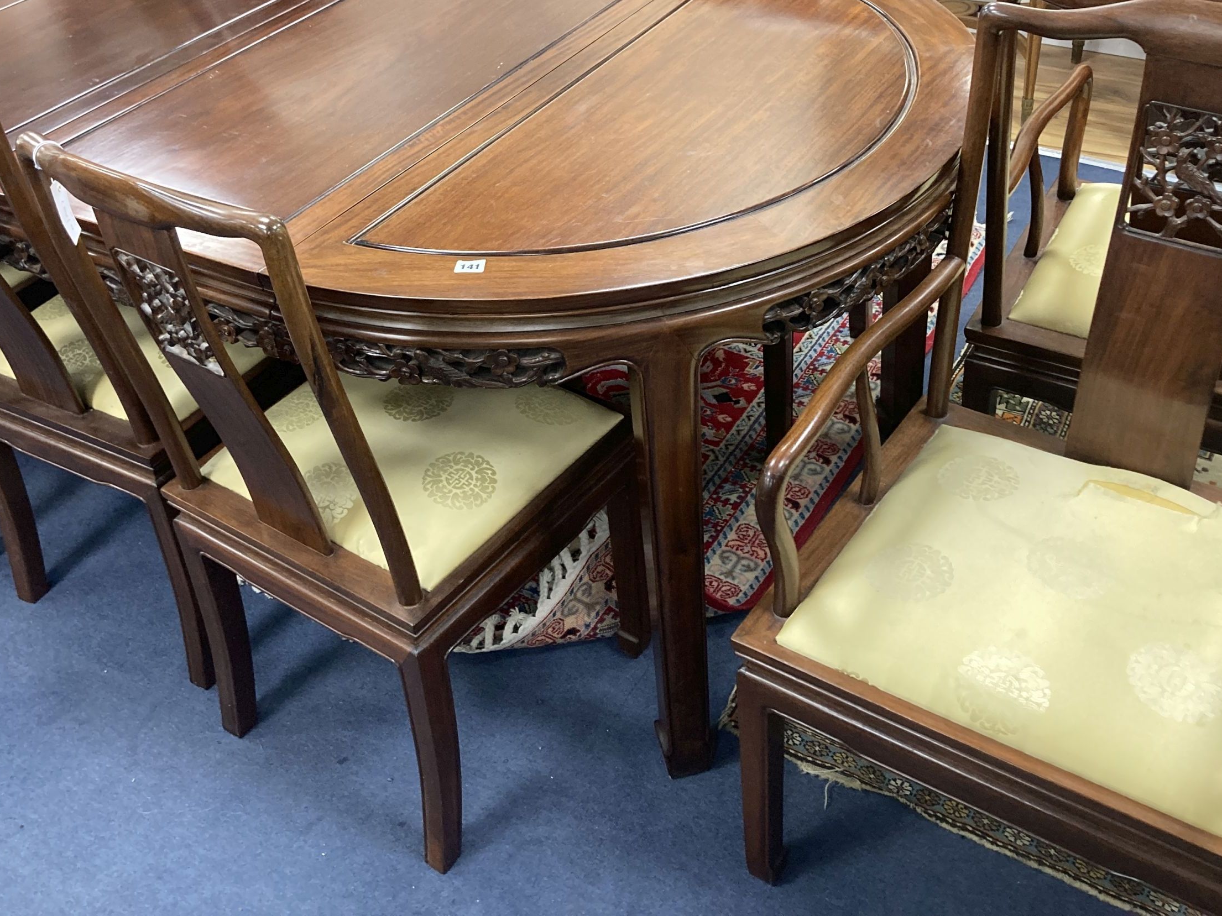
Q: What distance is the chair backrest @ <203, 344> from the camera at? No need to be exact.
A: About 1.8 m
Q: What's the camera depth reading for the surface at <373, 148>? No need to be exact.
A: About 2.1 m
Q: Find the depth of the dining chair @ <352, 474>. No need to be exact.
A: About 1.9 m
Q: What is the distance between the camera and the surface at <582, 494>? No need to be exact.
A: About 2.1 m
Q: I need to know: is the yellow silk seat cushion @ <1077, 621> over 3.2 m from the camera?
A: Nope
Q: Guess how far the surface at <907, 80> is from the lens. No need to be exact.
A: About 2.2 m
